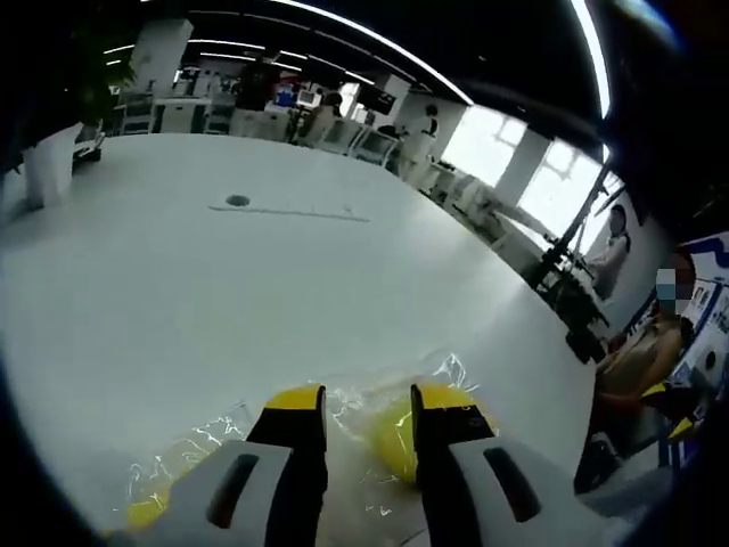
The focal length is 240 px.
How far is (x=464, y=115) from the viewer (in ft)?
14.78

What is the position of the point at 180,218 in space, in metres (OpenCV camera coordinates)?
(-0.254, -0.075, 0.247)

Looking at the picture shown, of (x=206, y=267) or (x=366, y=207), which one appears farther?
(x=366, y=207)

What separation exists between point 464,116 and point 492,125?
80.3cm

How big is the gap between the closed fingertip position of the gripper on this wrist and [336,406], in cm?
6.6

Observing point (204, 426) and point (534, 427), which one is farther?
point (534, 427)

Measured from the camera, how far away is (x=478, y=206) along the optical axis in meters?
4.50

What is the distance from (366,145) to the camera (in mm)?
2683

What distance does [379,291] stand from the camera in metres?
0.30

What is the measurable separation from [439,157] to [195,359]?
600.8cm

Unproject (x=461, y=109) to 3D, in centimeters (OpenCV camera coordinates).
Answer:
(224.2, -392.3, 449.4)

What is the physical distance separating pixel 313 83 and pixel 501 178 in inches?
152.74

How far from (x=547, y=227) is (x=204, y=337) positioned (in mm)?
4855

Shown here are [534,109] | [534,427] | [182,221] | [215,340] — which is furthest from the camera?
[534,109]

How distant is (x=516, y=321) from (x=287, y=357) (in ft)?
1.31

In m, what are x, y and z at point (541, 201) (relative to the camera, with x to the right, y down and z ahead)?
(3.255, -1.362, 3.527)

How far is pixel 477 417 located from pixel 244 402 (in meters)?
0.15

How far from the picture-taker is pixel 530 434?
0.611 feet

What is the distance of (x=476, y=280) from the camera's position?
1.476 ft

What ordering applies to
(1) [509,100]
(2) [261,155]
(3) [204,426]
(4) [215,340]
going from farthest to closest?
(1) [509,100] > (2) [261,155] > (4) [215,340] > (3) [204,426]

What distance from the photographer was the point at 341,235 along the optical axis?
374 millimetres

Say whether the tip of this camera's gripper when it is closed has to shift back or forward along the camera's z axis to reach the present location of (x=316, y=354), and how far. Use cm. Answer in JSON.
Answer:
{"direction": "forward", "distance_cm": 6.9}

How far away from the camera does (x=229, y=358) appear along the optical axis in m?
0.15

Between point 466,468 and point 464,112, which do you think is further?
point 464,112

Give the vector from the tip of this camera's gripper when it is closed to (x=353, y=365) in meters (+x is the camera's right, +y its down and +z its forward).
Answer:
(-0.010, 0.029, 0.075)

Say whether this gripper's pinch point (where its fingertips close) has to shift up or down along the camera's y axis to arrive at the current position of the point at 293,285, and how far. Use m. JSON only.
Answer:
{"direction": "up", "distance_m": 0.038}

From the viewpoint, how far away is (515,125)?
3.66 m
